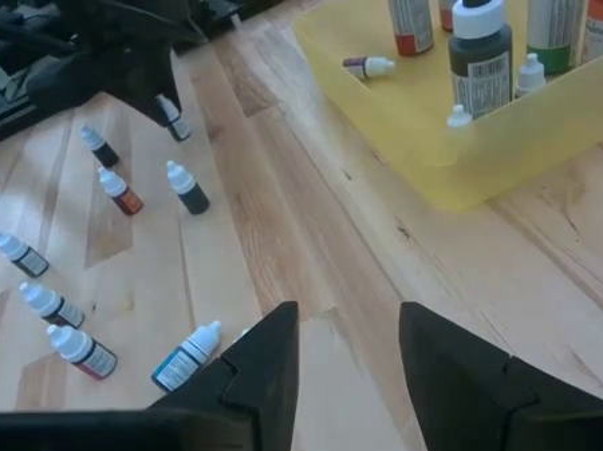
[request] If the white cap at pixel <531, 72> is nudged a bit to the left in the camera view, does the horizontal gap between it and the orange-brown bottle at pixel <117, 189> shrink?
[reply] yes
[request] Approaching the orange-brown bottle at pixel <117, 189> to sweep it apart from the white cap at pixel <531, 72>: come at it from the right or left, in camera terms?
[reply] right
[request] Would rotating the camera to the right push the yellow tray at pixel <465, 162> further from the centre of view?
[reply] no
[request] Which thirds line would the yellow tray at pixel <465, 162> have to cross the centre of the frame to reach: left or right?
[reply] left
